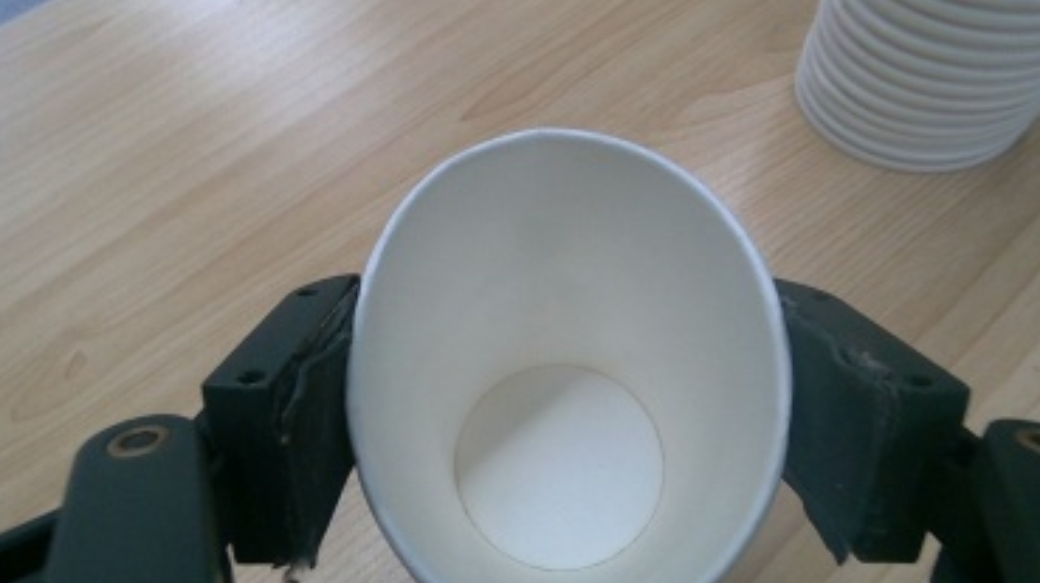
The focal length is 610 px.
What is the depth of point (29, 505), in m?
0.179
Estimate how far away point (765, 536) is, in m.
0.151
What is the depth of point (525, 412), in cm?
13.8
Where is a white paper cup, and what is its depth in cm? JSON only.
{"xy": [570, 384], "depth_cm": 13.9}
